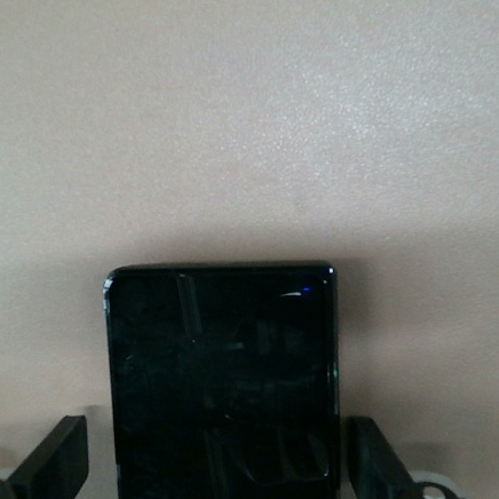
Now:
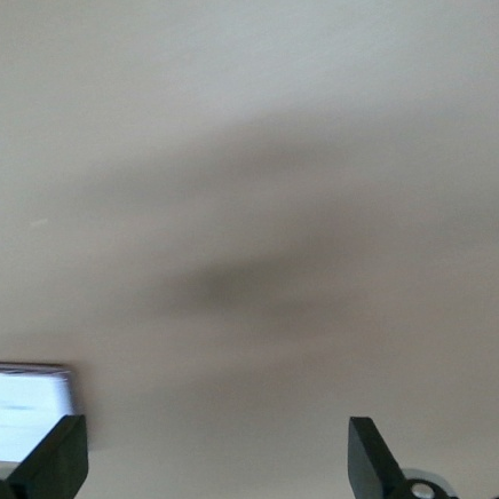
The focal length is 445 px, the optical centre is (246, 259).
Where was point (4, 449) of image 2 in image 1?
out of view
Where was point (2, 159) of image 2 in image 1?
out of view
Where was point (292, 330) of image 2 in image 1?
out of view
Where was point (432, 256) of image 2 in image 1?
out of view
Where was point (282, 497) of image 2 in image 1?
out of view
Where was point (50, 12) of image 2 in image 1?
out of view
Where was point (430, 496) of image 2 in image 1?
on the gripper
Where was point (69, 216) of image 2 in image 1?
[58, 134]
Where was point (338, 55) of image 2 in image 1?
out of view
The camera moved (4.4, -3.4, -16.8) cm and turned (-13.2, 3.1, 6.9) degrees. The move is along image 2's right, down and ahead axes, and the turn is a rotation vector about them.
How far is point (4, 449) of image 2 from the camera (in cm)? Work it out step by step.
Match in image 1: out of view, so can't triangulate
Depth by eye ~ 35.4 cm
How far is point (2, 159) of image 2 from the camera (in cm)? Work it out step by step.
Match in image 1: out of view, so can't triangulate
Depth by eye ~ 28.1 cm
